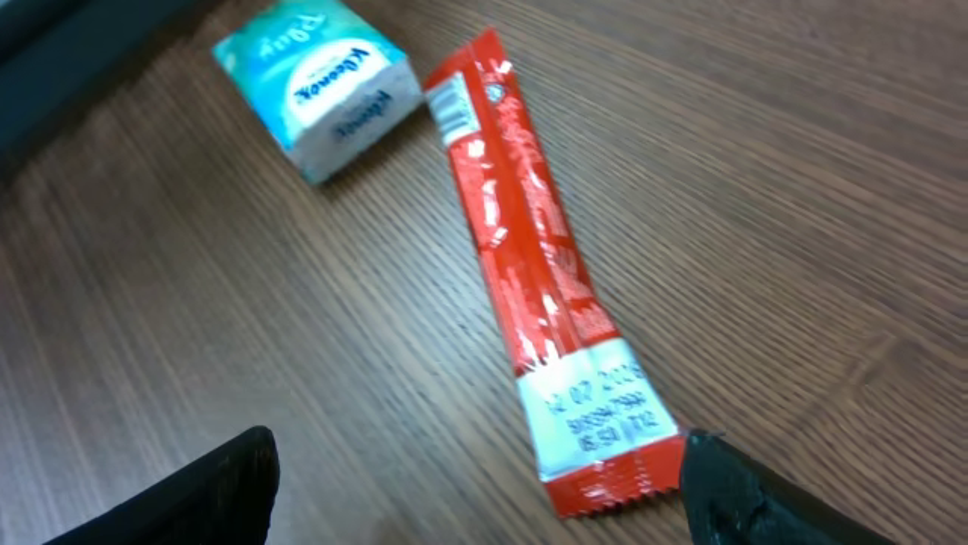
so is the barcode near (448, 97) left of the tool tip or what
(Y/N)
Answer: Y
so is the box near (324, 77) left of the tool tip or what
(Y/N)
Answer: Y
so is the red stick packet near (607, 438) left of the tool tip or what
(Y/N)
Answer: N
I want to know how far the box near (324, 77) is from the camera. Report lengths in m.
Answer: 0.163 metres
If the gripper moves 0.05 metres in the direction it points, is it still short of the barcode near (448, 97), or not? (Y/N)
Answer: Y
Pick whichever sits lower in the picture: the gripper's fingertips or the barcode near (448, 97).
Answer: the gripper's fingertips
